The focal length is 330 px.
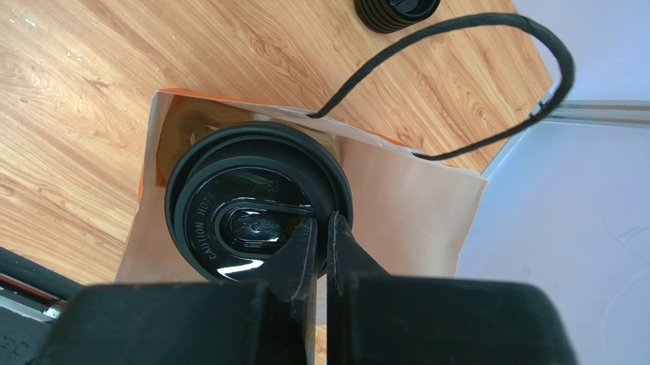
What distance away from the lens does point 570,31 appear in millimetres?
488

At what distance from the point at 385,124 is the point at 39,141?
1.387ft

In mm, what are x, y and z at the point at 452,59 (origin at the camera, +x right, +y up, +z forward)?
(203, 189, 502)

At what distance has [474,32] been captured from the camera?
0.51 meters

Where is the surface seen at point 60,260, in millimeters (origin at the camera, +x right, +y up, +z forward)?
(-304, -93, 377)

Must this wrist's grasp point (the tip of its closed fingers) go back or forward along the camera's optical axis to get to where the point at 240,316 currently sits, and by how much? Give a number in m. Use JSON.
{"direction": "back", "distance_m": 0.117}

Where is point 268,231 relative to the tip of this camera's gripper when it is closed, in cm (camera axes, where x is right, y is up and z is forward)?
(-2.3, -0.6, 0.1)

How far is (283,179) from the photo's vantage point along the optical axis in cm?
14.3

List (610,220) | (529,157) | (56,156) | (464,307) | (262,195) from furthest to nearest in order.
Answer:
(529,157), (610,220), (56,156), (262,195), (464,307)

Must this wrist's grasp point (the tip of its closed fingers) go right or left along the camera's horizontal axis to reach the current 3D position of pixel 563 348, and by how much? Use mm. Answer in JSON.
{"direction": "right", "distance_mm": 23}

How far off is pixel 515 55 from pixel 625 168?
23.9 centimetres

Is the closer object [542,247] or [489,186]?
[542,247]

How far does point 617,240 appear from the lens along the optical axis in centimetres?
43.5

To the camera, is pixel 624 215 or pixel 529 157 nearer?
pixel 624 215

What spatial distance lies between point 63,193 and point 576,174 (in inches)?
28.57

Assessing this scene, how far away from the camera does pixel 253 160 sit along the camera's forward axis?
0.453 ft

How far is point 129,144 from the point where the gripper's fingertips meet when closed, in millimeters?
321

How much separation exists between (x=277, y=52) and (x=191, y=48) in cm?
10.1

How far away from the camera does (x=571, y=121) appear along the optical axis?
1.942ft

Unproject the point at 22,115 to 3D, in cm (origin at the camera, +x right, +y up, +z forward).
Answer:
(-30.7, 6.8, 33.4)

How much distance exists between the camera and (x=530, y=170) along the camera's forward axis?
1.951 feet

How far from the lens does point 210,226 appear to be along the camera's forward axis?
0.15 meters

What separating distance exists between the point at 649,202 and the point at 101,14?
0.71 metres

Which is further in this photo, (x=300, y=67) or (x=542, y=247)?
(x=542, y=247)

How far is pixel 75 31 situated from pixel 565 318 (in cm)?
66.7

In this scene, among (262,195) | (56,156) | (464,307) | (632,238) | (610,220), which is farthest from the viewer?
(610,220)

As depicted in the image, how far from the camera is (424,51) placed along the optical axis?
18.99 inches
